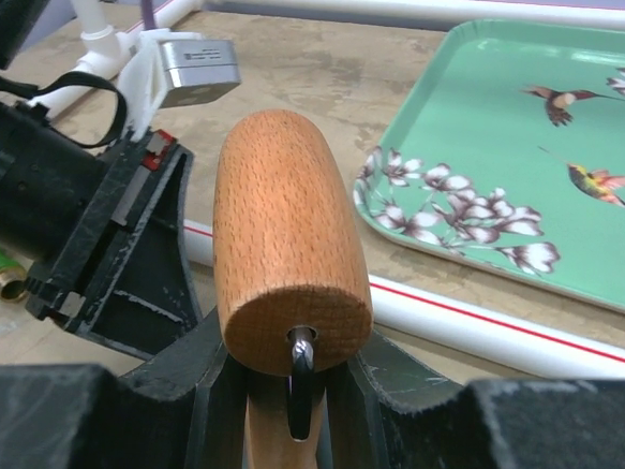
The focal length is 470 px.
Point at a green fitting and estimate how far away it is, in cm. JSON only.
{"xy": [3, 275], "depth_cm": 30.3}
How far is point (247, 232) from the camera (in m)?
0.086
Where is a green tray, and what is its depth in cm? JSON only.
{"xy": [575, 195], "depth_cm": 31.2}
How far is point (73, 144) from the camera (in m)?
0.212
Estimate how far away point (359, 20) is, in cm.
53.7
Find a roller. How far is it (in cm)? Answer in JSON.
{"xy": [291, 270], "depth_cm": 7.8}
